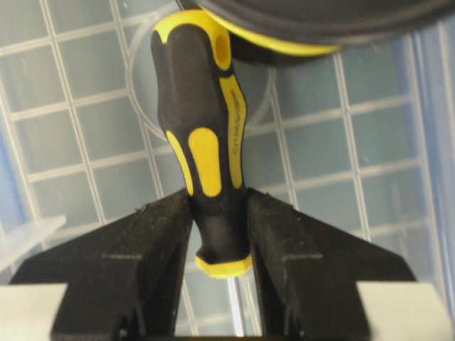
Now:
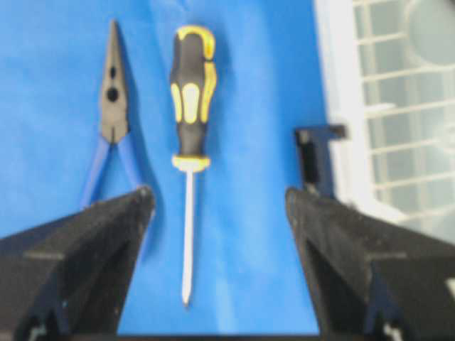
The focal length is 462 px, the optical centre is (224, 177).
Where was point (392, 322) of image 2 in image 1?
on the gripper
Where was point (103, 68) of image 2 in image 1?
out of view
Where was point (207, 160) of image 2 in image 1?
out of view
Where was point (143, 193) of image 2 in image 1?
moved
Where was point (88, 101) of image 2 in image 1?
out of view
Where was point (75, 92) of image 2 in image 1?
out of view
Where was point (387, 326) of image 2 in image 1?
on the gripper
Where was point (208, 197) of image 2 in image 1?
out of view
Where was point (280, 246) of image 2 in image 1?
out of view
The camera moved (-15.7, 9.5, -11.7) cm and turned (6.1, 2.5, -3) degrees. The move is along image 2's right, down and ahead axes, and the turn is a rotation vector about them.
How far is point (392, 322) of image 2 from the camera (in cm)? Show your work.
In image 1: it moves with the camera, so can't triangulate
Estimated depth ≈ 7.8 cm
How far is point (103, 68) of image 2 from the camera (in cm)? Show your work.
In image 1: out of view, so can't triangulate
Estimated depth ≈ 29.5 cm
